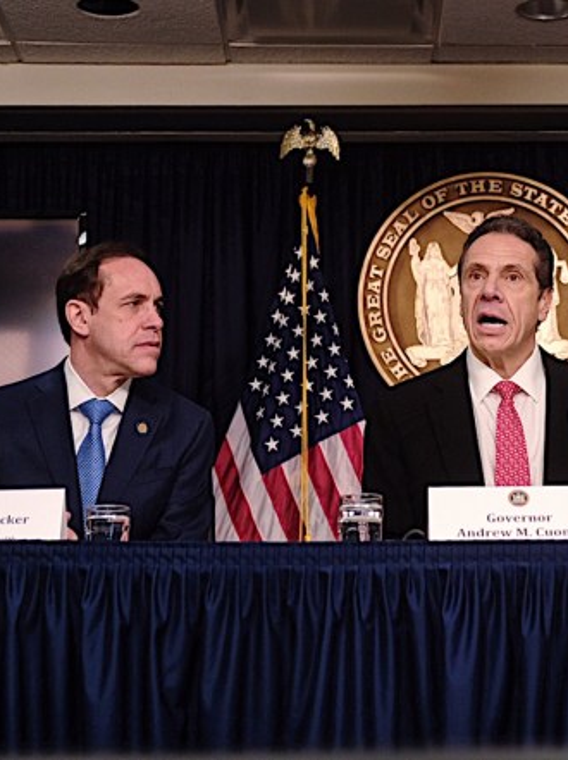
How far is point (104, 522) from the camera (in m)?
3.148
